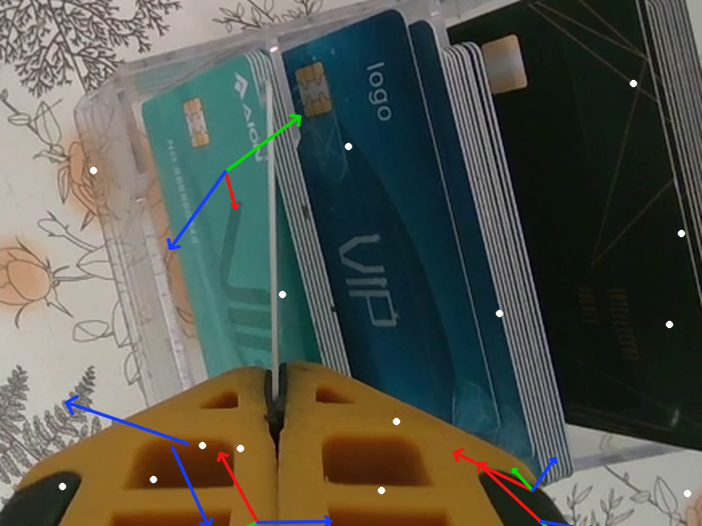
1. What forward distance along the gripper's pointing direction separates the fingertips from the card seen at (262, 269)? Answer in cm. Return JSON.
{"answer_cm": 4.3}
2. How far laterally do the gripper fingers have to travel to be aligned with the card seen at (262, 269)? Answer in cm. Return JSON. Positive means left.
{"left_cm": 0.3}
